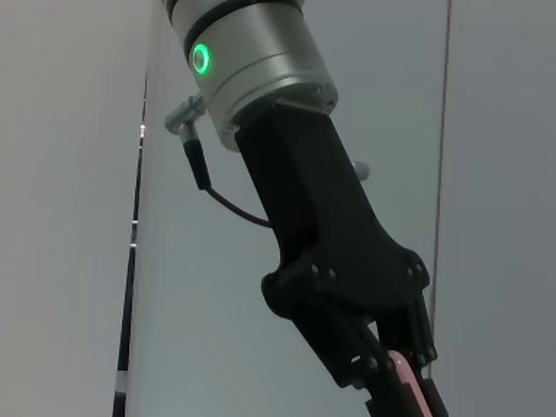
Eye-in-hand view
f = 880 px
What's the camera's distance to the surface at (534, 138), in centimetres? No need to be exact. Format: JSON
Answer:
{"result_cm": 66}
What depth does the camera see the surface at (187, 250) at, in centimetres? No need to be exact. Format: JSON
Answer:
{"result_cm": 93}
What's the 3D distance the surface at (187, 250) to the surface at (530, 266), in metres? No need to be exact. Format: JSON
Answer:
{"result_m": 0.40}
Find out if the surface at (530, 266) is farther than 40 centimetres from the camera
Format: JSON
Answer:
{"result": true}
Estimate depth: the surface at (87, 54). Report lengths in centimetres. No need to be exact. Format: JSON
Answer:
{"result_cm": 94}
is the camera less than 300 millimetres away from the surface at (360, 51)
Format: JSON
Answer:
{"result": false}
